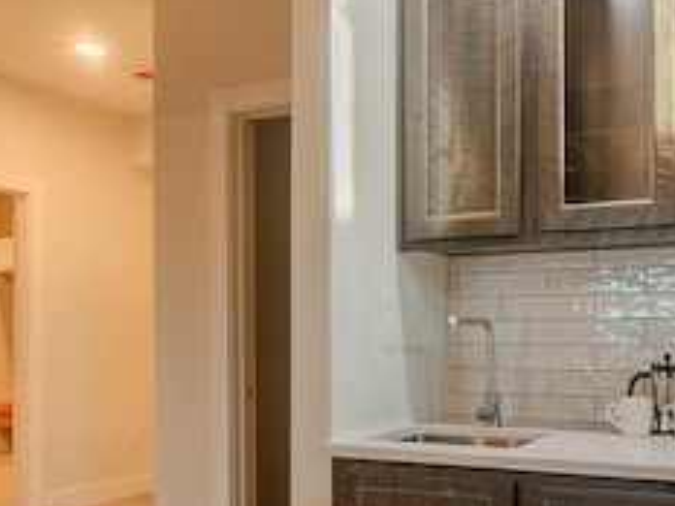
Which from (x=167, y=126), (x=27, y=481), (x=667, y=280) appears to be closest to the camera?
(x=667, y=280)

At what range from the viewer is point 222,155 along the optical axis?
358cm

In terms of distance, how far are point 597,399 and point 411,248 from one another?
2.56ft

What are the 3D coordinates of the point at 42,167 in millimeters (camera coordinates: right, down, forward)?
(-1862, -536, 5801)

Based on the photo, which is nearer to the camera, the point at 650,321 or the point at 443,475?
the point at 443,475

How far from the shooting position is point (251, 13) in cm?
357

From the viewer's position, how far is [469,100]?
2.25m

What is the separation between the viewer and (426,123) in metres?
2.30

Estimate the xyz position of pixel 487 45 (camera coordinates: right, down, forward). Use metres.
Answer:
(0.48, -0.63, 2.23)

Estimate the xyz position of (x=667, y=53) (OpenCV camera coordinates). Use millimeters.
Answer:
(922, -559, 1902)

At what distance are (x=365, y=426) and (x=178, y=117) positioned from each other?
6.89ft

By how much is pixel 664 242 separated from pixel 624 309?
278 mm

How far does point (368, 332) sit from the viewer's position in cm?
218

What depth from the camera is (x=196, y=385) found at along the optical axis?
140 inches

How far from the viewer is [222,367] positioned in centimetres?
346

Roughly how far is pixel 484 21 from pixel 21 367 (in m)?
4.28

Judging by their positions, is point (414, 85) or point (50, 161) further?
point (50, 161)

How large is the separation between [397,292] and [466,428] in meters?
0.48

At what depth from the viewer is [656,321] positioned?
2.12 m

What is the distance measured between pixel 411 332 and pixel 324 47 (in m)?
0.89

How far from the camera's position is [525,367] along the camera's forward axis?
2.37 m

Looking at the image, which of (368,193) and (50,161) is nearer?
(368,193)

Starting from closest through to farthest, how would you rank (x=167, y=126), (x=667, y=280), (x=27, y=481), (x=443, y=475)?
1. (x=443, y=475)
2. (x=667, y=280)
3. (x=167, y=126)
4. (x=27, y=481)
